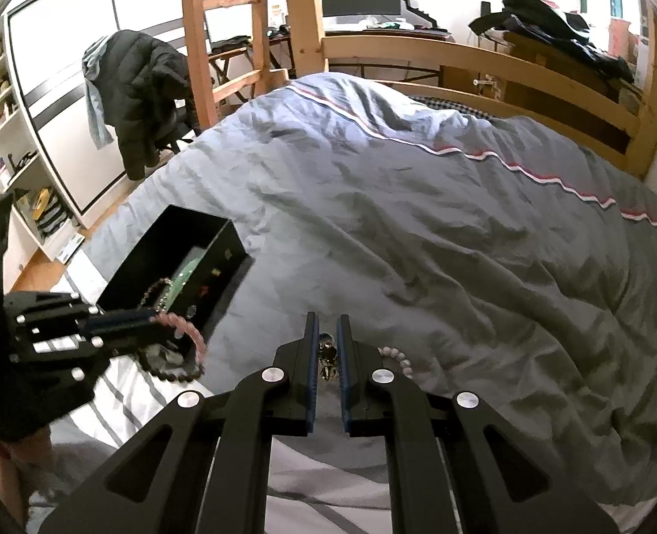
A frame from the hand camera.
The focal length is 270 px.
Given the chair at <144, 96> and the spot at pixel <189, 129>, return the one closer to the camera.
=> chair at <144, 96>
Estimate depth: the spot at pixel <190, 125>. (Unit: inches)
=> 48.8
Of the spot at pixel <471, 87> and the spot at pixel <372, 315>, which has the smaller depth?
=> spot at pixel <372, 315>
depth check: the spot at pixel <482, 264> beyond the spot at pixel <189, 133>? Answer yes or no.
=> No.
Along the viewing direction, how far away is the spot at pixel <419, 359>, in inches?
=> 9.5
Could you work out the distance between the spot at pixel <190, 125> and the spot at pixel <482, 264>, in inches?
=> 61.9
